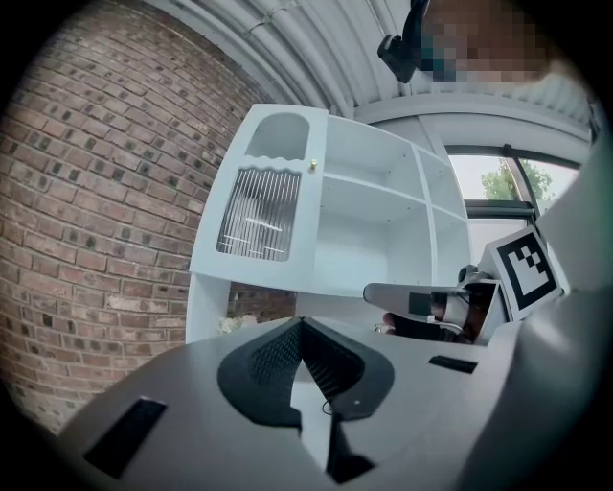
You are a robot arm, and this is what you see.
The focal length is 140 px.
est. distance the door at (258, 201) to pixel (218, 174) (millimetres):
147
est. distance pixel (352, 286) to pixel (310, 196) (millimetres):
426
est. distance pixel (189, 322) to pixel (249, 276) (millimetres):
210
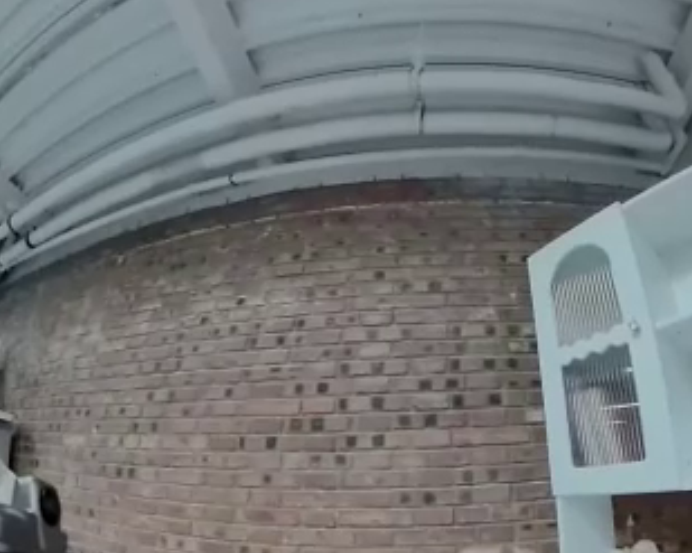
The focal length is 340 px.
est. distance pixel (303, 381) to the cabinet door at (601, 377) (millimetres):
926
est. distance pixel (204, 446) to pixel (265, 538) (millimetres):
394
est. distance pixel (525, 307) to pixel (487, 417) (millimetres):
415
